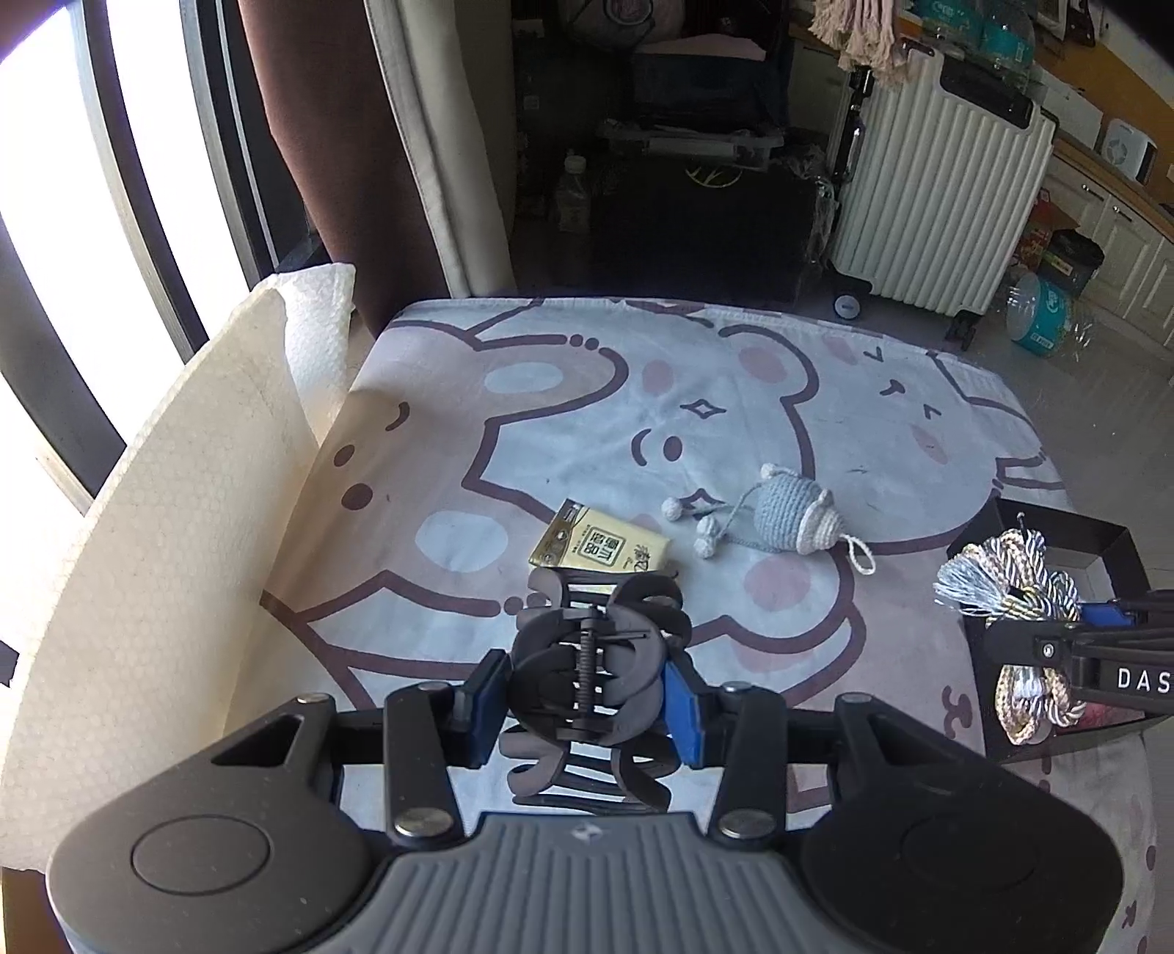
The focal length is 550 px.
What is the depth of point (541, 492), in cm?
38.2
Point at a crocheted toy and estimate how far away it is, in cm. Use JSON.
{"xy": [797, 518], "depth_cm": 32.5}
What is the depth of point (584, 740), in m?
0.138
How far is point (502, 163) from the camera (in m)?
0.638
